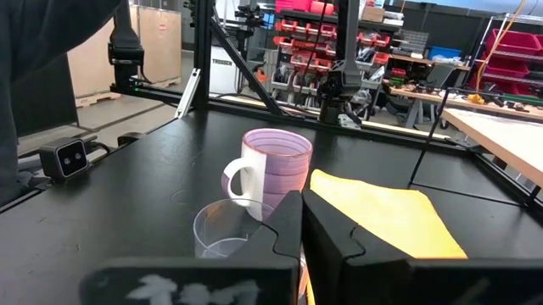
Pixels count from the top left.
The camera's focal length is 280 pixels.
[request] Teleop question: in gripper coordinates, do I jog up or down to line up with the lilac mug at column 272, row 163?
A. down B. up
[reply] A
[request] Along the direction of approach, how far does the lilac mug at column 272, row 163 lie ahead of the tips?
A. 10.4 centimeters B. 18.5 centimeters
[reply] B
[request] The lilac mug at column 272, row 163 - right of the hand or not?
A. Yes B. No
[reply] B
